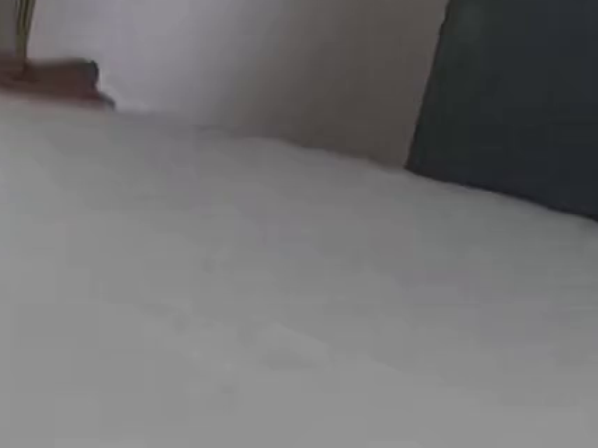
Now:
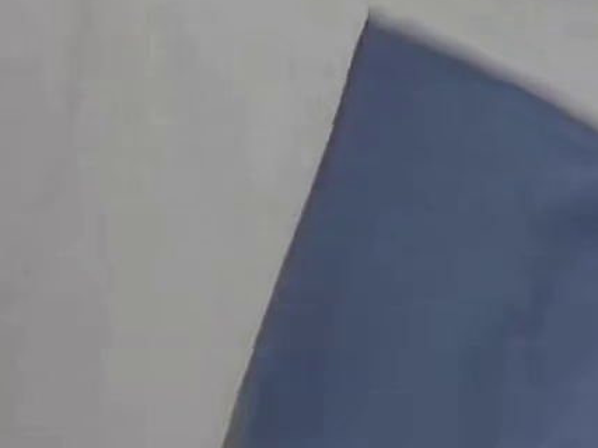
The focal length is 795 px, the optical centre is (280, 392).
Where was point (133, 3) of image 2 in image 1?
out of view
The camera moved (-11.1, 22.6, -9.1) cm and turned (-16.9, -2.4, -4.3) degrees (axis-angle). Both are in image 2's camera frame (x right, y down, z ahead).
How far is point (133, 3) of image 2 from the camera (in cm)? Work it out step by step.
Match in image 1: out of view, so can't triangulate
Depth ≈ 40.4 cm
